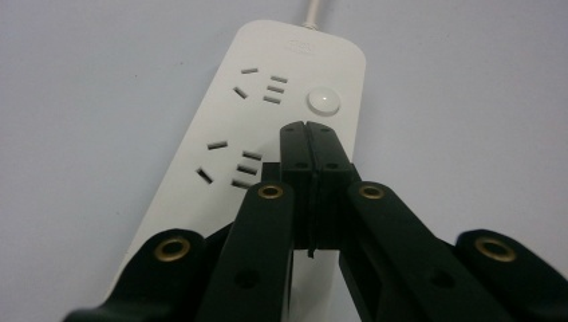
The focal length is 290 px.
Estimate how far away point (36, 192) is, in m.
0.13
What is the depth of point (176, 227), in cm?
10.2
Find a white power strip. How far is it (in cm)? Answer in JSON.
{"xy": [291, 75], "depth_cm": 14.1}
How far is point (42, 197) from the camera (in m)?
0.13
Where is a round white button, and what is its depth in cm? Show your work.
Pixel: (324, 103)
Opposite edges: (308, 101), (339, 101)
Apparent size = 339 - 308 = 31 px
Actual size: about 1.5 cm
Distance = focal length * actual size / apparent size = 290 * 1.5 / 31 = 14.0 cm
